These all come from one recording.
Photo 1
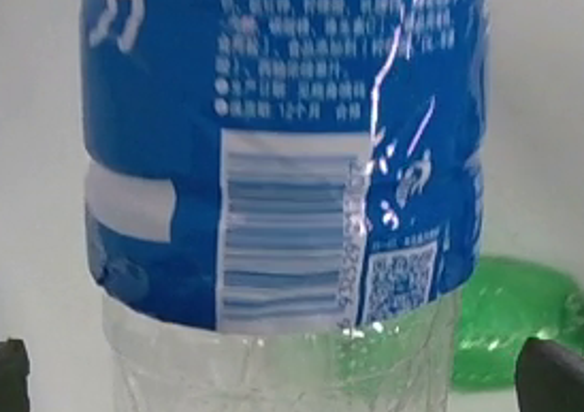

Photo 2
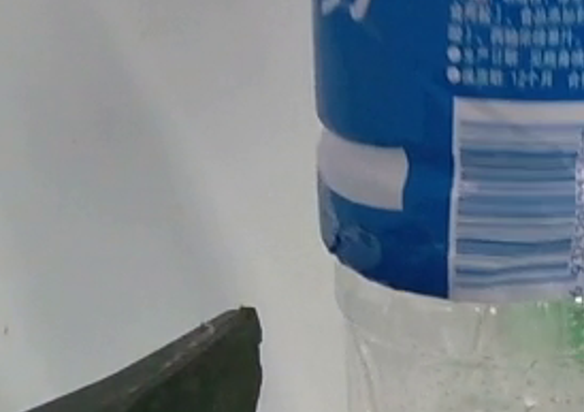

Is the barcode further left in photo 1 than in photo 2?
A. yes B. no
A
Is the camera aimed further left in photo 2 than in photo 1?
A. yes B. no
A
